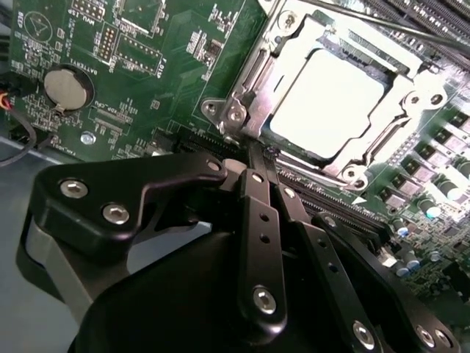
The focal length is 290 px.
Suppose a robot drags the cpu cover at (400, 110) a little to the right. Relative to the image, is that toward the centre or away from the centre?
=> away from the centre
After a 90-degree clockwise rotation of the image, is the round coin battery at (66, 85) positioned below or above the thin locking lever at (382, 25)?
=> above
If the hand sits mid-frame, which side of it, left or right, has more room to spare because of the round coin battery at (66, 85)?
=> right
If I add a logo on one half, which half keeps it off the thin locking lever at (382, 25), left or right?
=> left
In which direction, left or right, would the cpu cover at (400, 110) travel across the frame if it were brought toward the middle?
=> left
